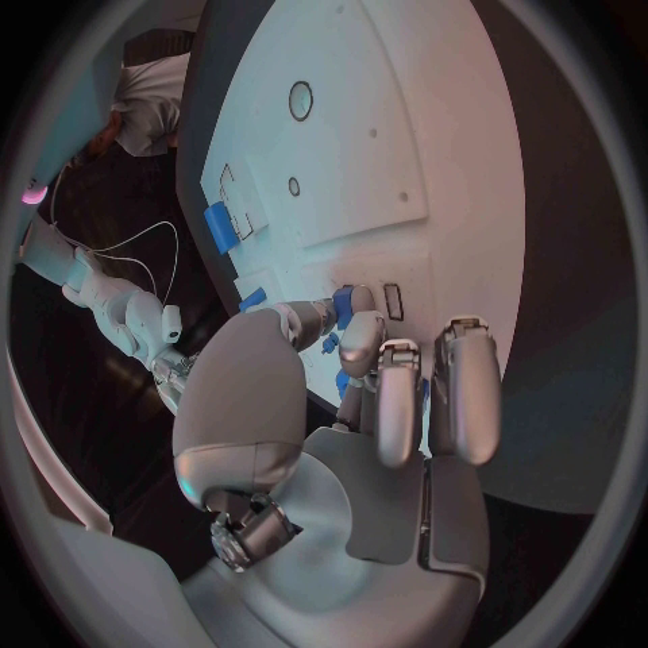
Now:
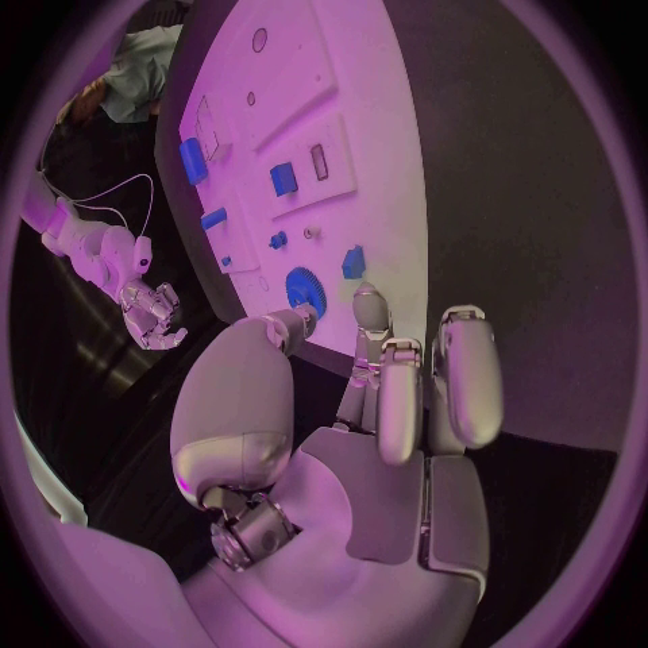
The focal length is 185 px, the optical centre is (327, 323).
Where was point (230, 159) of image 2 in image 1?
[267, 240]
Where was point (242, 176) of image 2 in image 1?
[284, 264]
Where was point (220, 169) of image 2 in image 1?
[254, 244]
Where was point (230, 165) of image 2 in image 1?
[267, 246]
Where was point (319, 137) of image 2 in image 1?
[397, 277]
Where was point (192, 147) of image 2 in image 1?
[219, 216]
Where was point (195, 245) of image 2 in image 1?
[226, 292]
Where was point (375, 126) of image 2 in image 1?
[472, 286]
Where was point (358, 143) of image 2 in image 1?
[446, 297]
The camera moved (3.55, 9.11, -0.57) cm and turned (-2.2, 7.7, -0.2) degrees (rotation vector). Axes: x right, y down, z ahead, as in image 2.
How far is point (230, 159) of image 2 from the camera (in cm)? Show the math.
In image 1: (267, 240)
Lens distortion: too large to triangulate
Depth by eye ≈ 19.0 cm
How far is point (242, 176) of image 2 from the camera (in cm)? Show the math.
In image 1: (284, 264)
Lens distortion: too large to triangulate
Depth by eye ≈ 19.4 cm
